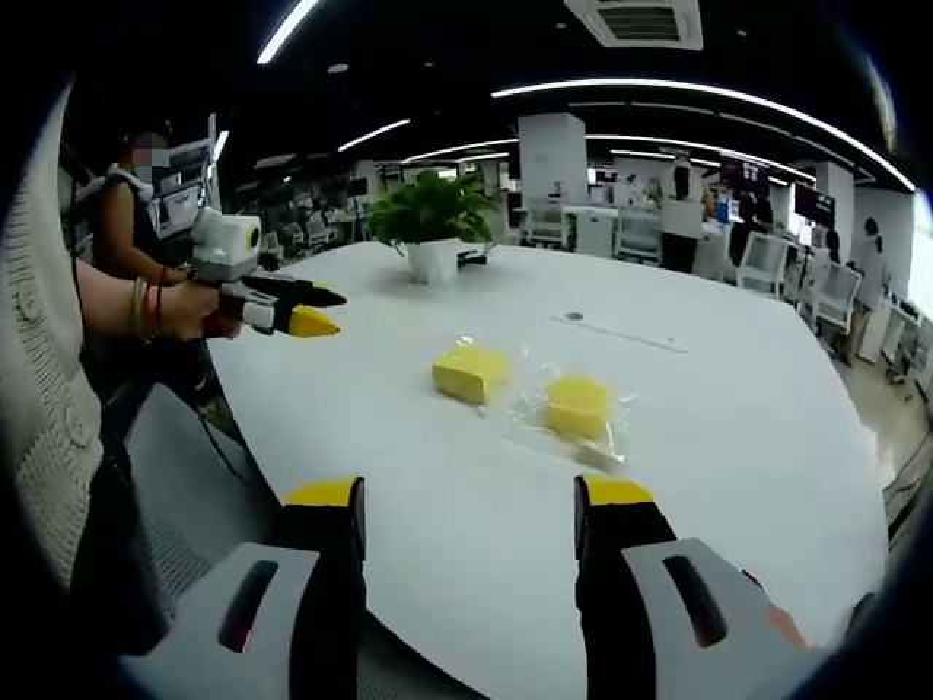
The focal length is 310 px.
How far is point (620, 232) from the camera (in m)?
2.73
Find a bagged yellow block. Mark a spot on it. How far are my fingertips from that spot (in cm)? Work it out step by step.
Where the fingertips would meet: pixel (493, 471), depth ≈ 12.8 cm
Bagged yellow block: pixel (468, 372), depth ≈ 40.5 cm
Ahead = object depth − fingertip depth = 40.5 − 12.8 = 27.7 cm
Right of the fingertips ≈ -1.1 cm
Down from the fingertips ≈ -2.0 cm
Straight-line distance = √(ahead² + right² + down²) = √(27.7² + (-1.1)² + (-2.0)²) = 27.8 cm
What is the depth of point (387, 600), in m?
0.18
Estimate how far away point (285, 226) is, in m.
4.86
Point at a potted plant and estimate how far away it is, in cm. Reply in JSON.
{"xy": [432, 212], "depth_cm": 77.2}
